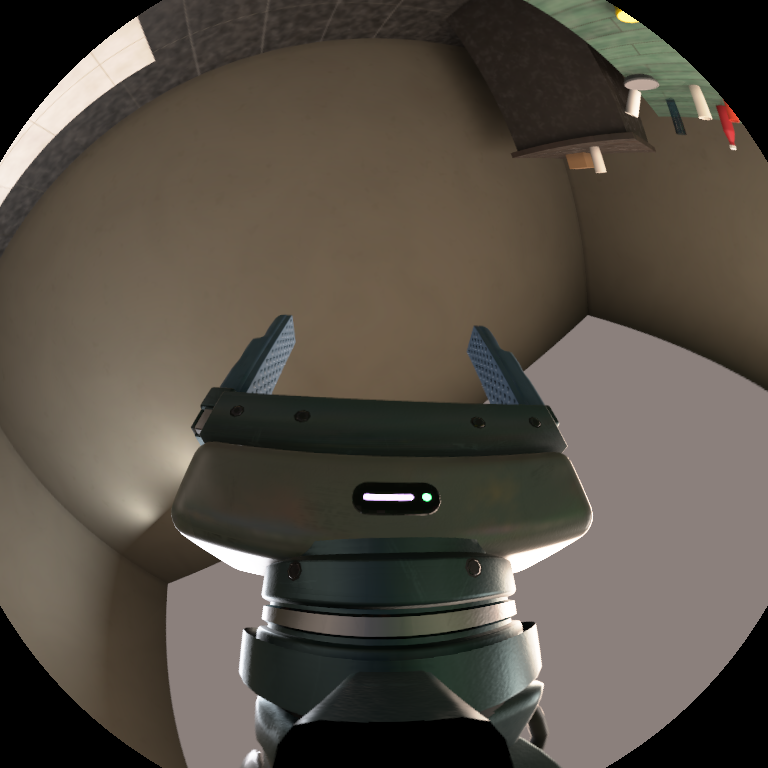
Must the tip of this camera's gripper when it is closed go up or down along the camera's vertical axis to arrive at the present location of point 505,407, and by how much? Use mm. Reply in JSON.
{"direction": "down", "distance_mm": 39}

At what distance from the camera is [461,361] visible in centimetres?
150.3

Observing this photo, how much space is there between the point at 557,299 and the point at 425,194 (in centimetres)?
134.7

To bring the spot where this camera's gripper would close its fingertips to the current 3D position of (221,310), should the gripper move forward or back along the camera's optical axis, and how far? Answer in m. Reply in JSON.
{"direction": "forward", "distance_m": 0.745}

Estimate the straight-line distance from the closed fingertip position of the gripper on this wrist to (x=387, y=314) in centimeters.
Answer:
109.0

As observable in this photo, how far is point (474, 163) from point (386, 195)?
0.611 metres

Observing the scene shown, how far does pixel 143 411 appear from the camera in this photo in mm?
873

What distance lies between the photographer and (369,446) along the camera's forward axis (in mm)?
66

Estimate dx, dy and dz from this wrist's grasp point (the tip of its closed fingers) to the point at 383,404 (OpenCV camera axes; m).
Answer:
(0.000, 0.038, -0.083)

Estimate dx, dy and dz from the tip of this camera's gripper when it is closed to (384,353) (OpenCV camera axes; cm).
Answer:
(0.3, -11.5, 112.1)

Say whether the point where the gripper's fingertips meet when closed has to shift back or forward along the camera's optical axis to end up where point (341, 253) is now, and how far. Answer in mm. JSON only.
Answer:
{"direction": "forward", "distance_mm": 859}

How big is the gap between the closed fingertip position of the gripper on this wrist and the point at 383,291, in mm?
1071

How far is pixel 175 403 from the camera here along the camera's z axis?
0.939 m

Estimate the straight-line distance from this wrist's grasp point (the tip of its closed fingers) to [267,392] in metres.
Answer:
0.078

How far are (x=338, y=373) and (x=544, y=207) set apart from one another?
1.780m

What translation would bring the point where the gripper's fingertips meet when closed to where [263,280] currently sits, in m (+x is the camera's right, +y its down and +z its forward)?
(-0.479, -0.380, 0.774)

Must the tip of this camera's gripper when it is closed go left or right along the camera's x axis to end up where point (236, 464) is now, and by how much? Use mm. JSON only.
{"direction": "left", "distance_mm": 35}

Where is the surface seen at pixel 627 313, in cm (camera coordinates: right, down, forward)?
(208.7, -60.4, 155.8)

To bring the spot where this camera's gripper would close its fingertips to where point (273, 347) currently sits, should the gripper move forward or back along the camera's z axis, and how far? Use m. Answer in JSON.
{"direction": "back", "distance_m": 0.037}

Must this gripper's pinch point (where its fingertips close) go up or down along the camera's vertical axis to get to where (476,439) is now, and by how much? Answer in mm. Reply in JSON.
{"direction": "down", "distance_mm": 47}
